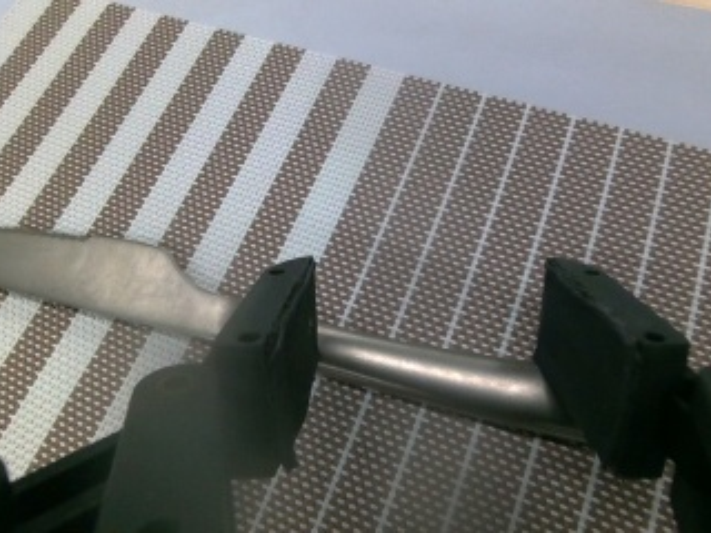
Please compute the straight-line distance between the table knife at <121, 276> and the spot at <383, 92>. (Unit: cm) 8.8 cm.
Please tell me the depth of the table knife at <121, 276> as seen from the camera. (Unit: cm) 12.8 cm.
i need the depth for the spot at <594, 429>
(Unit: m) 0.072 m.
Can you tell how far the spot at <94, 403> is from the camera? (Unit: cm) 12.3 cm.
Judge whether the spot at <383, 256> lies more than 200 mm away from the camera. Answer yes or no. No.
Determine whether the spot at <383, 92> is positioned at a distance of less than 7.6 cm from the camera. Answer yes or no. No.
